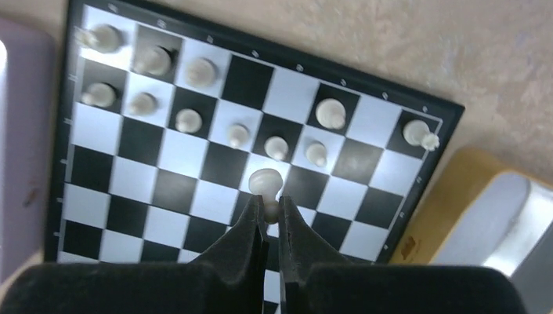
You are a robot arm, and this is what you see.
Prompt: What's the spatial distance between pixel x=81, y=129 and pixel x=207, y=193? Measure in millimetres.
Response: 101 millimetres

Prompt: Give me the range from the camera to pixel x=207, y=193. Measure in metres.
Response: 0.261 metres

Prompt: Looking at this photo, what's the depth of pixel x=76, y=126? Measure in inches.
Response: 9.6 inches

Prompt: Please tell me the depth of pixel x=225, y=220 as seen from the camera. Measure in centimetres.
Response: 27.0 centimetres

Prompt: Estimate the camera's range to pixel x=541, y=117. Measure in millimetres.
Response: 267 millimetres

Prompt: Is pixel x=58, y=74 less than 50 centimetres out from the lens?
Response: yes

